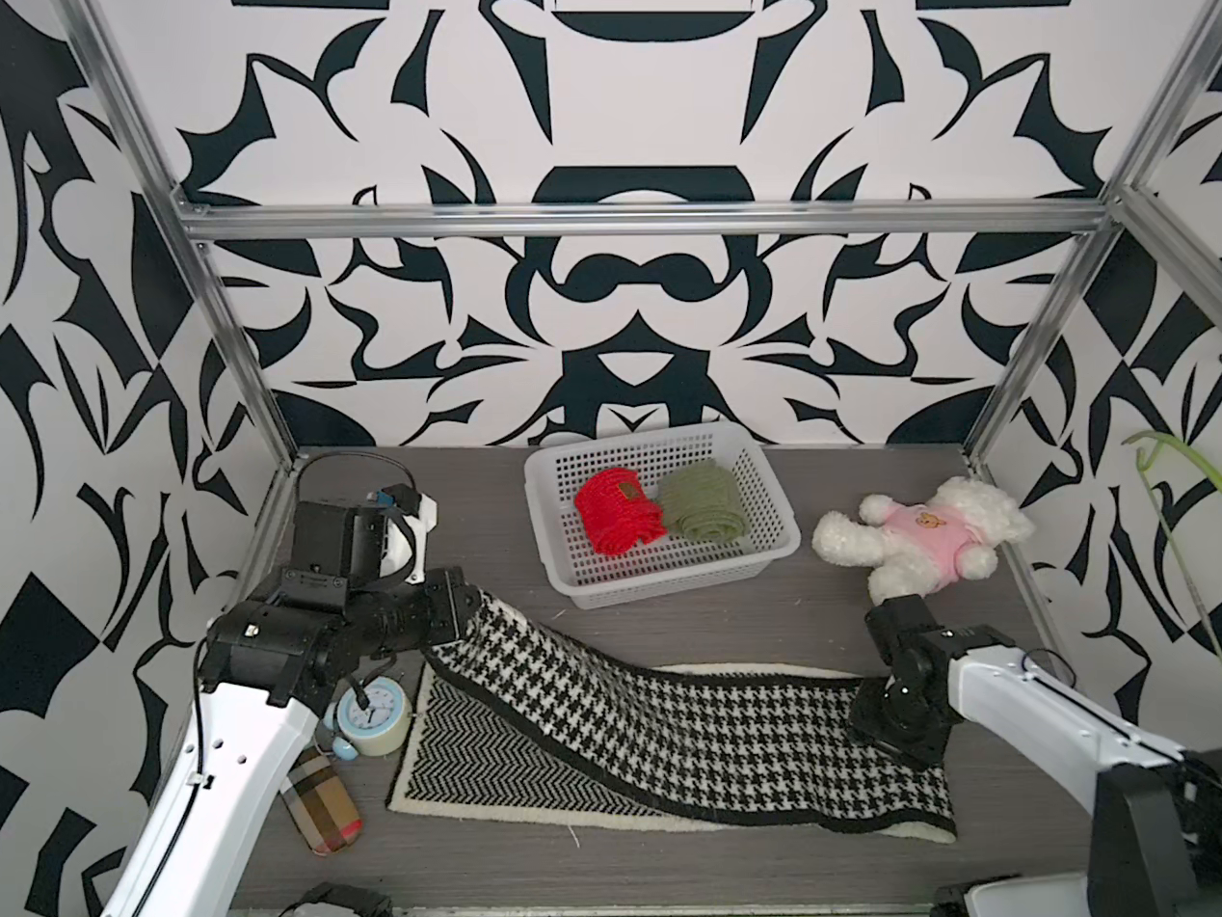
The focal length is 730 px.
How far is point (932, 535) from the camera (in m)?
1.005
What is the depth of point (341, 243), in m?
0.979
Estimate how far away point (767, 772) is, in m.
0.852
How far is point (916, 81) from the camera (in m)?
0.835
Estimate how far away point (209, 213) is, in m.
0.927
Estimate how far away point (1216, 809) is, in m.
0.443
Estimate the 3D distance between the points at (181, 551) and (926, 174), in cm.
108.7
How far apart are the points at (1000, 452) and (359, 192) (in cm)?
107.3
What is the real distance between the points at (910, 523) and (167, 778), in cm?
104.5
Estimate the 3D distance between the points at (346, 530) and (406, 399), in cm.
70.0
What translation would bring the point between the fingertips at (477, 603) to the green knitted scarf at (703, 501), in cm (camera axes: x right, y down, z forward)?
27.1, -11.1, 33.1
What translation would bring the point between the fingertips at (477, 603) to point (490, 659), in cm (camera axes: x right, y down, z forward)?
0.9, 6.0, 2.4
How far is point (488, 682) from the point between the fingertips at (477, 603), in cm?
9.2
